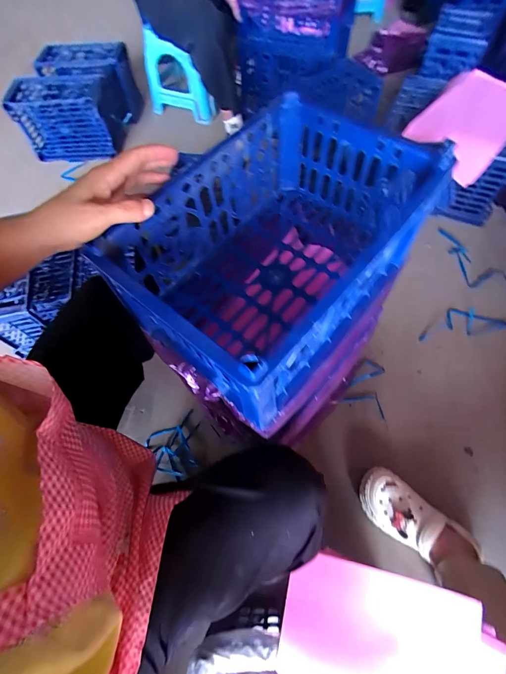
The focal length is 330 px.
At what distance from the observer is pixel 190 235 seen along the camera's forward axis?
1.411 ft

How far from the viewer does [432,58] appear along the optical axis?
2.961ft

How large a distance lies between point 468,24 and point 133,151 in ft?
3.478

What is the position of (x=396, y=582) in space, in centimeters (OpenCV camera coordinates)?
(19.1, 32.5, 43.6)

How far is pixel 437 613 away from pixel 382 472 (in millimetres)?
306

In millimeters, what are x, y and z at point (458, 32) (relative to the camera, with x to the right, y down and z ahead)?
(534, -790, 853)

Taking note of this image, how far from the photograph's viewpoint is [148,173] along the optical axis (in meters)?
0.365

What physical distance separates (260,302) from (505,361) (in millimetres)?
781

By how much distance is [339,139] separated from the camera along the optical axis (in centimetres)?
40.0

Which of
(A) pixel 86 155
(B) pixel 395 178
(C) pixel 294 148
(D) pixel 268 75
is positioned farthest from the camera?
(A) pixel 86 155

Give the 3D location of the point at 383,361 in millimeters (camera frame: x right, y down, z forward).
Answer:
(348, 65, 873)

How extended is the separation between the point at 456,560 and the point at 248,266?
24.84 inches

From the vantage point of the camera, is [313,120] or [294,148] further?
[294,148]

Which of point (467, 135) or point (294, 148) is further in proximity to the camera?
point (467, 135)

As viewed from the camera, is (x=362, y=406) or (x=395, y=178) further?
(x=362, y=406)

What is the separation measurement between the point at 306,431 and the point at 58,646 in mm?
535

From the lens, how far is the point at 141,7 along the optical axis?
1.160m

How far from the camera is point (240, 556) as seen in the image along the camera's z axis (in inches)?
14.34

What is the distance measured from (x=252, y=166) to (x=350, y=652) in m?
0.643

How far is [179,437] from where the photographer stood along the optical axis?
823mm

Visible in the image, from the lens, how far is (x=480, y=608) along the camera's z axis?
1.326ft

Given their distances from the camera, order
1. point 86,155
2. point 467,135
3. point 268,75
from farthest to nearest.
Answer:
point 86,155, point 268,75, point 467,135

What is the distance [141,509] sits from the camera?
419 mm
